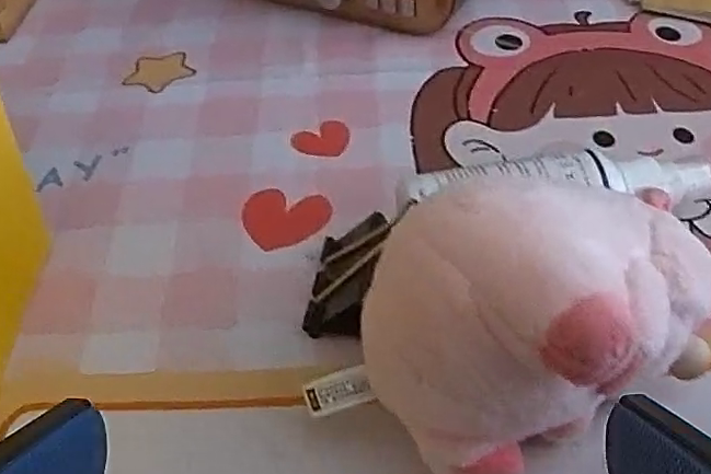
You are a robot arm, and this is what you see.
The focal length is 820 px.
Which way should the camera pan to push the pink plush toy further from the centre of the view, left or right?
left
Starting at the middle of the photo, does the path to the pink plush toy head towards or away from the left border?
away from
